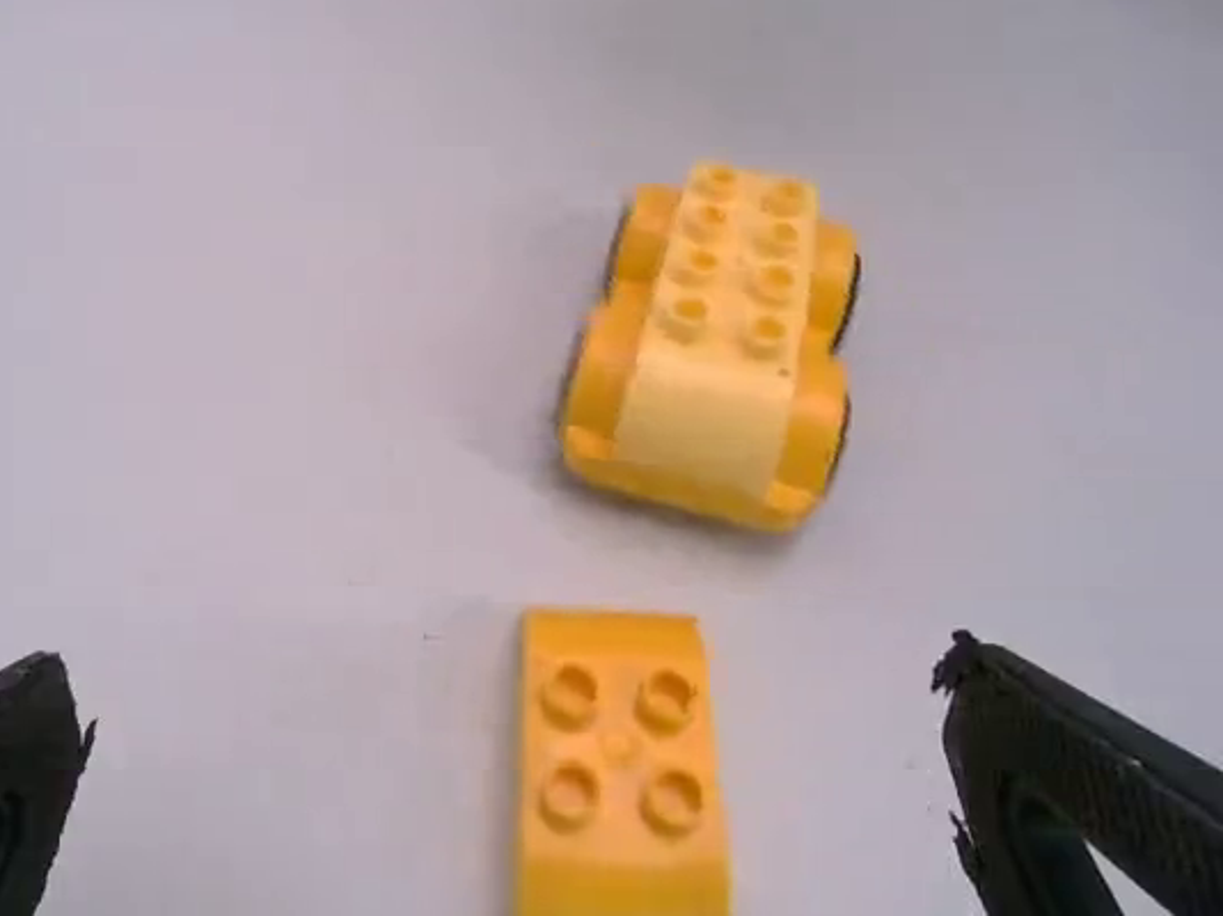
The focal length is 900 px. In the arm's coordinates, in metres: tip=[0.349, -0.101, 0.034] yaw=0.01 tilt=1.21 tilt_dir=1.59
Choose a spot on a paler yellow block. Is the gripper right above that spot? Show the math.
Paler yellow block: pixel (624, 836)
Spot straight below the gripper: (517, 849)
Offset right in the picture ≈ 0.016 m
Offset up in the picture ≈ 0.002 m
Picture right, in the arm's axes = (cos(yaw), sin(yaw)) = (cos(0.01), sin(0.01)) = (1.000, 0.010)
Picture up, in the arm's axes = (-sin(yaw), cos(yaw)) = (-0.010, 1.000)
Move = offset right * picture right + offset up * picture up = 0.016 * (1.000, 0.010) + 0.002 * (-0.010, 1.000) = (0.016, 0.002) m
Goal = tip + move = (0.349, -0.101) + (0.016, 0.002) = (0.365, -0.099) m
Length of the move = sqrt(0.016^2 + 0.002^2) = 0.016 m
Lined up (within 0.02 m)? 0.016 < 0.02, so yes
